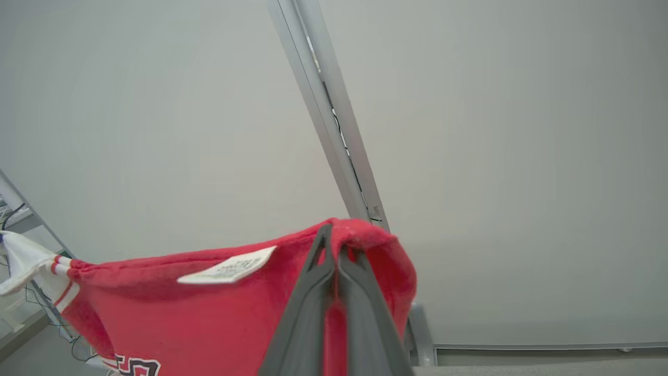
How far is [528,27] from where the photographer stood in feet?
1.052

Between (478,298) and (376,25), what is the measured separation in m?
0.551

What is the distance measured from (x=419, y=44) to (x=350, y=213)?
12.13 inches

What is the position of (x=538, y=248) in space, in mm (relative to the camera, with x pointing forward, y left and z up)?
(455, -369, -72)

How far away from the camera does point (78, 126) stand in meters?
0.580

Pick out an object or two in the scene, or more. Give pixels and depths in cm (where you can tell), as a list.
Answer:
- white label (227, 268)
- red cloth (208, 314)
- grey post (334, 130): 45.7 cm

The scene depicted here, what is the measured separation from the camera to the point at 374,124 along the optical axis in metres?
0.439

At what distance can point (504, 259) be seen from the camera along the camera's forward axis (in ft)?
1.591

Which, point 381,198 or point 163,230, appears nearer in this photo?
point 381,198

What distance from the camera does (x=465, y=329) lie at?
60.1cm

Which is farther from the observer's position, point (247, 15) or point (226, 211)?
point (226, 211)

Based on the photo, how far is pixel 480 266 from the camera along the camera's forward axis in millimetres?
508

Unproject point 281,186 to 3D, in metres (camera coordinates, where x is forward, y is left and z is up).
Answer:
(0.542, 0.110, 0.047)

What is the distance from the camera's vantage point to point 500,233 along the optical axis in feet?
1.520

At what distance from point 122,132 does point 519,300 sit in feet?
3.080

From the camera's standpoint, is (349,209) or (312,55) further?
(349,209)

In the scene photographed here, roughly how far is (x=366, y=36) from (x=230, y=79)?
249 millimetres

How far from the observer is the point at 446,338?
0.634 meters
